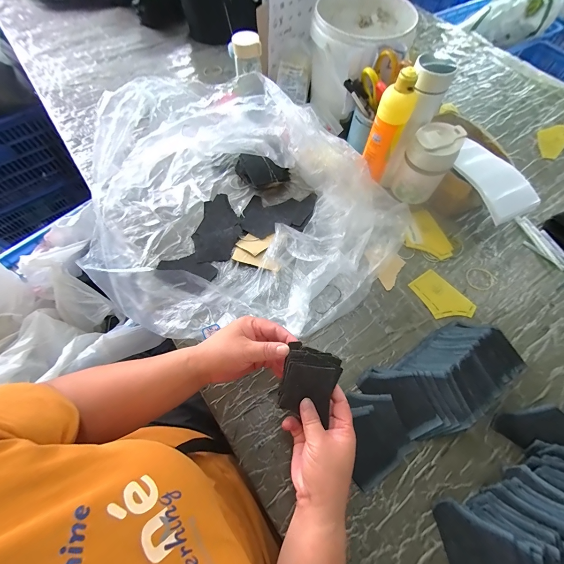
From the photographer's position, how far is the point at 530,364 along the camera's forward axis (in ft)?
1.465

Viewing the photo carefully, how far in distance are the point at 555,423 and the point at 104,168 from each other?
789 millimetres

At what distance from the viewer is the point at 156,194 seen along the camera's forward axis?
574 millimetres

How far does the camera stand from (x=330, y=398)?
1.146 ft

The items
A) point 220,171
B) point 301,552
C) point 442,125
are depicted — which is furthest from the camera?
point 220,171

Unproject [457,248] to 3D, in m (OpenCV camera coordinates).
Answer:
(0.345, -0.066, 0.542)

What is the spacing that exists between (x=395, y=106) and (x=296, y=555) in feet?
1.929

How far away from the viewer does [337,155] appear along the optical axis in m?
0.414

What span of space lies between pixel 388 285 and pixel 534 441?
0.291 metres

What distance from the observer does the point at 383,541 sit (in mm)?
340

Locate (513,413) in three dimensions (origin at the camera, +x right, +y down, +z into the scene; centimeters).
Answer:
(33.4, 19.0, 39.9)

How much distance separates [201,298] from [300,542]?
1.096 ft

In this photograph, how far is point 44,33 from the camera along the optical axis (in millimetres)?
821

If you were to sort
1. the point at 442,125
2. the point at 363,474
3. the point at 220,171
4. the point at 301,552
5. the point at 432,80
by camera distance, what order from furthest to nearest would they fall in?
the point at 220,171 → the point at 442,125 → the point at 432,80 → the point at 363,474 → the point at 301,552

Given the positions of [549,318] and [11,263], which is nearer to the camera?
[549,318]

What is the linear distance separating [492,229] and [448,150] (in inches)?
8.78

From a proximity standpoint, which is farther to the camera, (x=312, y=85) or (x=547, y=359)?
(x=312, y=85)

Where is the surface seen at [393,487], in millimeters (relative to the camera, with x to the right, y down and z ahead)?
(149, 274, 368)

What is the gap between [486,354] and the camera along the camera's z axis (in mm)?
411

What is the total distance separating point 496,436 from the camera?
15.74 inches

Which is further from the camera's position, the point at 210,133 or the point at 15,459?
the point at 210,133

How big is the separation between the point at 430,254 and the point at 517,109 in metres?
0.544

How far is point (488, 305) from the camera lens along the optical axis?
19.28 inches
